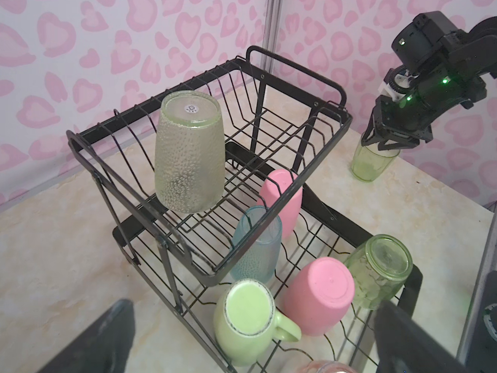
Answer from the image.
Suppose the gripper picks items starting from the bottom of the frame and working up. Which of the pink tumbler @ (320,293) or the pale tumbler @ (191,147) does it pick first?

The pink tumbler

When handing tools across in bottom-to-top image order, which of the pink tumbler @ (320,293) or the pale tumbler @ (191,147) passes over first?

The pink tumbler

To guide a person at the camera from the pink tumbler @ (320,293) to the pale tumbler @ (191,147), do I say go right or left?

Left

